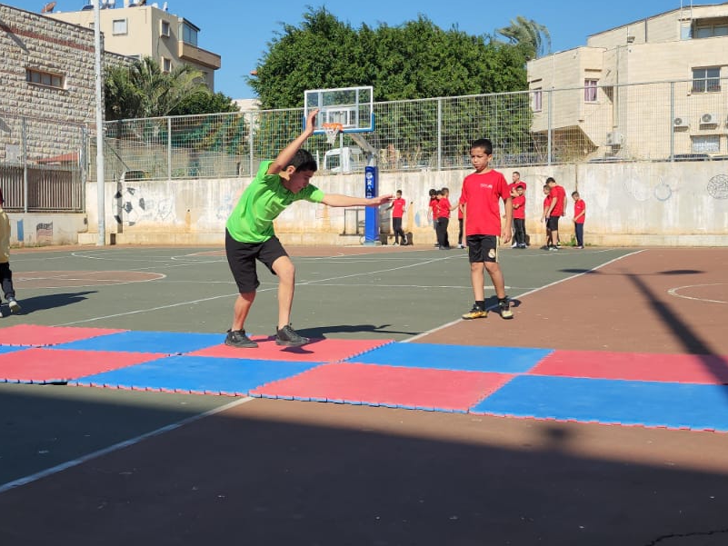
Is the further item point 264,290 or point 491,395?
point 264,290

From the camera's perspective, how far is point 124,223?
3452 cm

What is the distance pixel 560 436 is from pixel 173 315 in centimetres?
645

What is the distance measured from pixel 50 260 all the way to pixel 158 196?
10425 mm

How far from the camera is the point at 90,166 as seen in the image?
35413 mm

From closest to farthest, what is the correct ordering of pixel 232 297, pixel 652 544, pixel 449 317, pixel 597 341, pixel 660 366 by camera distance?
pixel 652 544 < pixel 660 366 < pixel 597 341 < pixel 449 317 < pixel 232 297

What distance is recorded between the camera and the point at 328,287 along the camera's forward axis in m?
14.7

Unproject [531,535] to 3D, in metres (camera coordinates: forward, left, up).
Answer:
(3.75, -0.62, -0.98)

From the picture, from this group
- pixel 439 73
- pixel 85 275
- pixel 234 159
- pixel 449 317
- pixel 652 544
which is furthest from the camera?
pixel 439 73

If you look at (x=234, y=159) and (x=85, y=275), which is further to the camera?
(x=234, y=159)

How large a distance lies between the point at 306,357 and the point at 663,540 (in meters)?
4.43

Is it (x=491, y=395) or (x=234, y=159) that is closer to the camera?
(x=491, y=395)

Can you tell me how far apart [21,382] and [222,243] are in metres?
25.1

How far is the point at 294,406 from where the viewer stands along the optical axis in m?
6.10

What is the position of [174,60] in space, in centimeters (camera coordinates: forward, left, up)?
(7645, 1501, 1691)

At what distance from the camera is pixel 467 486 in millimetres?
4397

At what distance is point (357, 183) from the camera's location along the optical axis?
3199 centimetres

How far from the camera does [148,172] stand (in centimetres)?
3449

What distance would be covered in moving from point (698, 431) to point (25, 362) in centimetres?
492

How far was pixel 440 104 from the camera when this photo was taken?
30934 mm

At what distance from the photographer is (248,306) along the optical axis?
27.0 feet

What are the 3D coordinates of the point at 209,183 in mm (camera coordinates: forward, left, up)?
(33566, 5358, 3086)

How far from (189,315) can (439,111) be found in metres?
21.3
